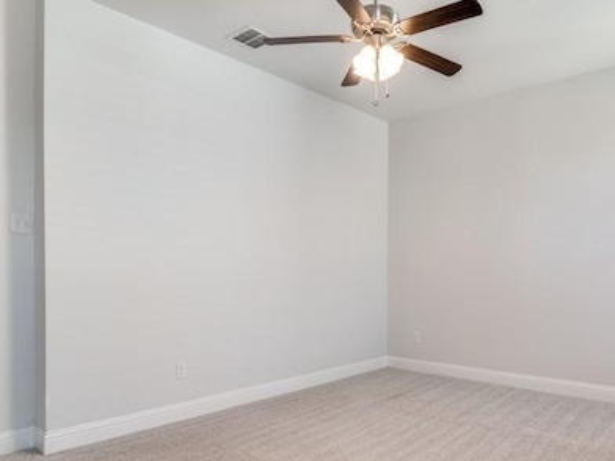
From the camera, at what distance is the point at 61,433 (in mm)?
3039

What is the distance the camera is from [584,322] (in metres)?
3.92

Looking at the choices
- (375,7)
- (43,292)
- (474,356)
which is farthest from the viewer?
(474,356)

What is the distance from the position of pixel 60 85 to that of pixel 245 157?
1.36m

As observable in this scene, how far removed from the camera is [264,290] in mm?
4241

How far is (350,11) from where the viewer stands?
243 centimetres

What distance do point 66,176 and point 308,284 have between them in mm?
2152

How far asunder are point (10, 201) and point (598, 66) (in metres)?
4.26

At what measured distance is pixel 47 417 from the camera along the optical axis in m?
3.01

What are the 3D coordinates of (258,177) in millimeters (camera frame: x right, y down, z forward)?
(-385, -413, 4246)

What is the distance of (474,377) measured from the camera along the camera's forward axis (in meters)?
4.54

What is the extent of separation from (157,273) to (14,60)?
148 cm

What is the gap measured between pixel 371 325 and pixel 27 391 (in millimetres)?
3112

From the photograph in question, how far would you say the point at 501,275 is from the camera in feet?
14.7

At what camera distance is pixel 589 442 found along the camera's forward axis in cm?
285

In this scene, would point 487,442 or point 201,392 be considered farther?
point 201,392

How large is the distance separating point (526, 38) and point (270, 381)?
328 cm

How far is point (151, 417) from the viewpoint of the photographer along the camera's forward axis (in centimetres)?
344

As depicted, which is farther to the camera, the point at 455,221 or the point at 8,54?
the point at 455,221

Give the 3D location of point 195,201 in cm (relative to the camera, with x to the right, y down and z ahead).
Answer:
(-80, -19, 382)

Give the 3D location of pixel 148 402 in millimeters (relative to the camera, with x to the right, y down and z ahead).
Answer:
(-1063, 1174, 3447)

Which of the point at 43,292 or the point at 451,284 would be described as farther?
the point at 451,284

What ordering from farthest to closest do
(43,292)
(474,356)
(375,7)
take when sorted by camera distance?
(474,356) > (43,292) > (375,7)
